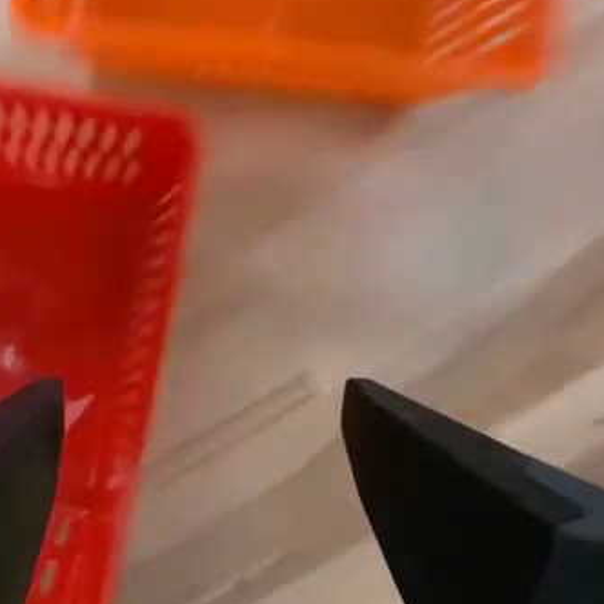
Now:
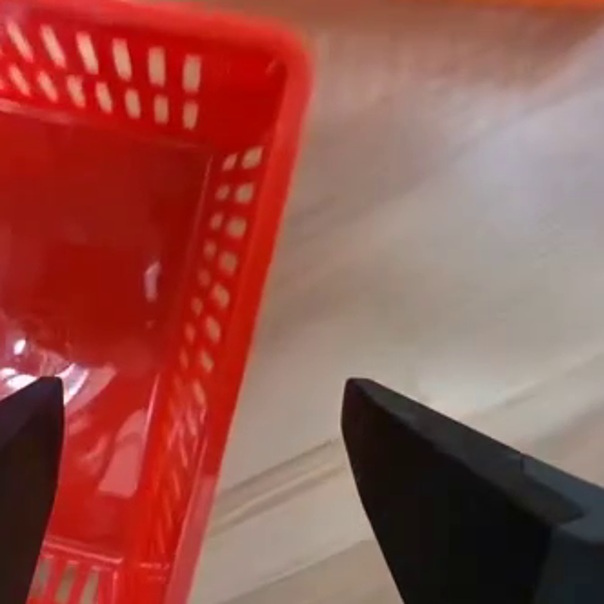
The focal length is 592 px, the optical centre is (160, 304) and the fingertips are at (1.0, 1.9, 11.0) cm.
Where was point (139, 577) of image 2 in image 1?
[101, 527]
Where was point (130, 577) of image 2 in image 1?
[93, 526]
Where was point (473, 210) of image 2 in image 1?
[327, 239]
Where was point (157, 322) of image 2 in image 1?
[105, 334]
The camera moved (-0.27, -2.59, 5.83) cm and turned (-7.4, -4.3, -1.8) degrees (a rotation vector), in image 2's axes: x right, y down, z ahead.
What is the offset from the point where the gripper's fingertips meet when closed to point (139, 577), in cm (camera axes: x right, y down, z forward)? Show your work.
Match in image 1: (101, 527)
Lens distortion: small
Corrected for the turn = (101, 527) rotated by (7.4, 4.3, 1.8) degrees = (142, 441)
Shift in y = 441 - 577 = -136 px
Pixels from centre = 441 - 304 = 137 px
Depth = (focal length * move down - pixels from centre * move ahead) / shift = (592 * (-2.59) - 137 * 5.83) / (-136) = (-1533.28 - 798.71) / (-136) = -2331.99 / (-136) = 17.1 cm
Right of the camera = (x - centre x) * depth / focal length = (139 - 160) * 17.1 / 592 = -0.6 cm
Down from the camera = (y - centre y) * depth / focal length = (577 - 304) * 17.1 / 592 = 7.9 cm
Offset = (right, down, depth) - fingertips = (-0.6, 7.9, 17.1) - (1.0, 1.9, 11.0) = (-1.6, 6.0, 6.1) cm
Between the fingers? no
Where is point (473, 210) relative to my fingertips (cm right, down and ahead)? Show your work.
Match in image 1: (327, 239)
Lens distortion: small
Corrected for the turn = (327, 239) rotated by (7.4, 4.3, 1.8) degrees = (384, 164)
Shift in x = 384 - 473 = -89 px
Pixels from centre = 384 - 160 = 224 px
Depth = (focal length * move right - pixels from centre * move ahead) / shift = (592 * (-0.27) - 224 * 5.83) / (-89) = (-159.84 - 1305.92) / (-89) = -1465.76 / (-89) = 16.5 cm
Right of the camera = (x - centre x) * depth / focal length = (473 - 160) * 16.5 / 592 = 8.7 cm
Down from the camera = (y - centre y) * depth / focal length = (210 - 304) * 16.5 / 592 = -2.6 cm
Offset = (right, down, depth) - fingertips = (8.7, -2.6, 16.5) - (1.0, 1.9, 11.0) = (7.7, -4.5, 5.5) cm
Between the fingers? no
